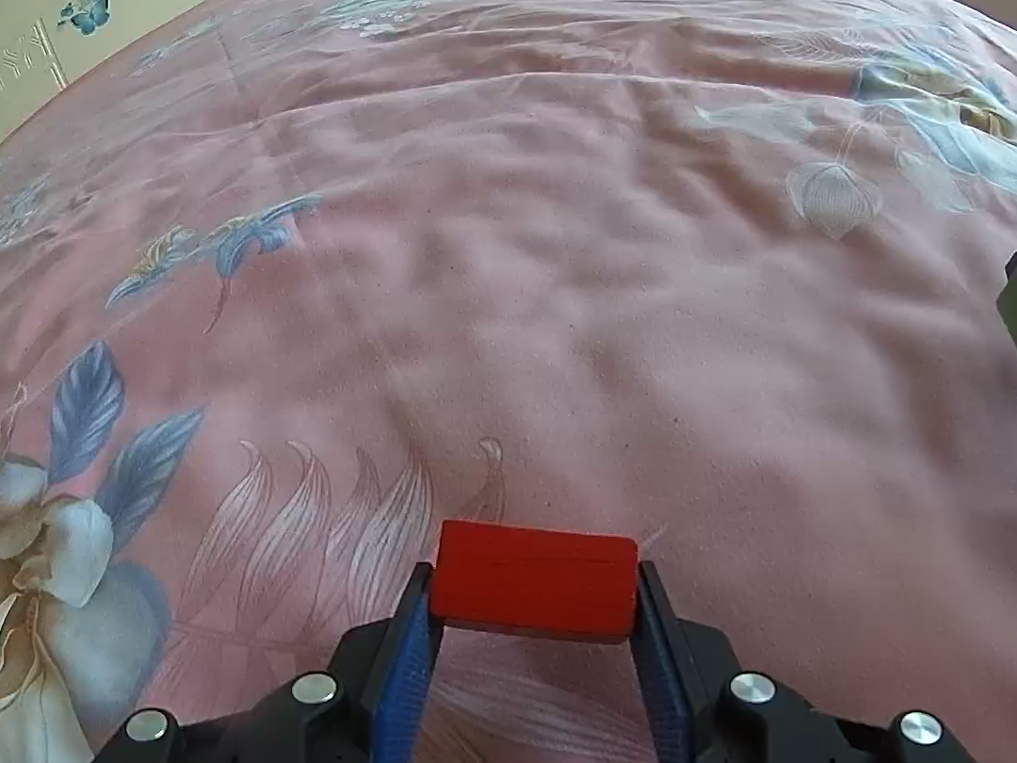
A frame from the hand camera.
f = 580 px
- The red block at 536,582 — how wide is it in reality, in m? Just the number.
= 0.021
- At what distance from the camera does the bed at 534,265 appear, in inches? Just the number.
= 8.6
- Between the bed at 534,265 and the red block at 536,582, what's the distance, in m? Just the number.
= 0.145
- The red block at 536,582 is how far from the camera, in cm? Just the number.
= 10.7
